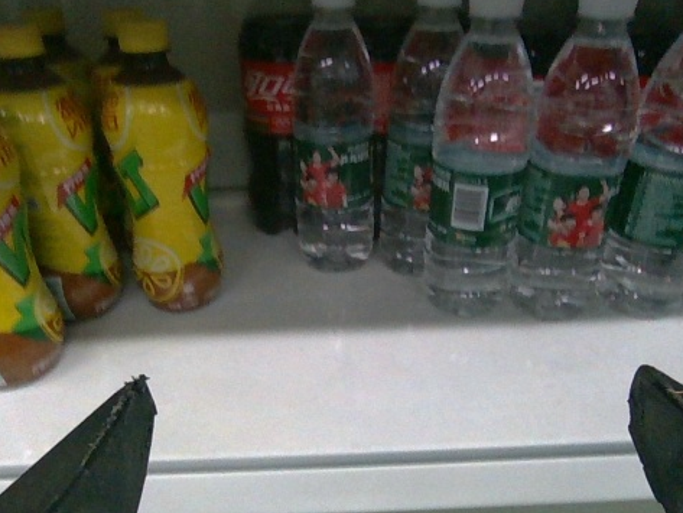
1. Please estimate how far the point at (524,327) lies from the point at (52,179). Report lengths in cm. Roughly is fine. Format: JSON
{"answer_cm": 34}
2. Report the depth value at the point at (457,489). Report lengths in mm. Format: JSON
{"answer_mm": 323}
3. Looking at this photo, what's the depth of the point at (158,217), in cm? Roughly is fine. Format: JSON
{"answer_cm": 39}
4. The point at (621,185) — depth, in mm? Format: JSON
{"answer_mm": 403}
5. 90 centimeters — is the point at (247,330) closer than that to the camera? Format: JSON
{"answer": true}
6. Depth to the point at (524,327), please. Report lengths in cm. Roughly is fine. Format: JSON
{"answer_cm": 42}
